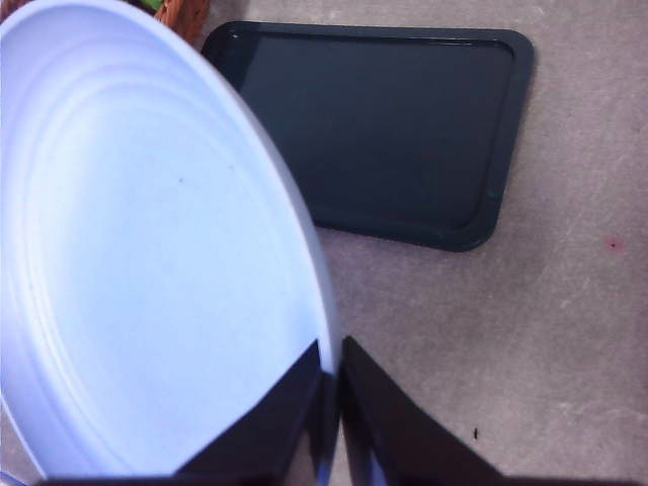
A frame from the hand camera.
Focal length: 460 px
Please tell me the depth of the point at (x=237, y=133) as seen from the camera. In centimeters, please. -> about 13.1 centimeters
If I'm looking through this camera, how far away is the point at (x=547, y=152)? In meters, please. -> about 0.287 meters
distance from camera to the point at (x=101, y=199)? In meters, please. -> about 0.180 meters
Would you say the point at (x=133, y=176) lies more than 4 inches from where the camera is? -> yes
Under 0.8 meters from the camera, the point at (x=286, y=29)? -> yes
